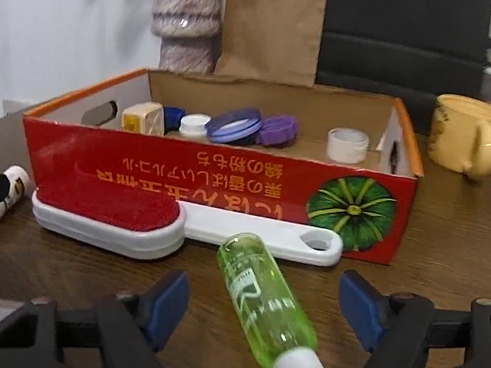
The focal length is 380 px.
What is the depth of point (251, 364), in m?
0.180
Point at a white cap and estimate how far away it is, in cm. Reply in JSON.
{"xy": [299, 364], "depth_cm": 15.2}
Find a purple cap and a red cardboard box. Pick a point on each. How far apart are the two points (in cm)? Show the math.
Purple cap: at (279, 130), depth ≈ 42.2 cm
Red cardboard box: at (293, 183), depth ≈ 24.6 cm
Gap across the image ≈ 6.1 cm
Depth gap = 42.2 − 24.6 = 17.6 cm
Straight-line distance = √(gap across the image² + depth gap²) = √(6.1² + 17.6²) = 18.6 cm
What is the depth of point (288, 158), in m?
0.240
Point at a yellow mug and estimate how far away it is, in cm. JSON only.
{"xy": [468, 128], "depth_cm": 39.3}
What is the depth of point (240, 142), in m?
0.429
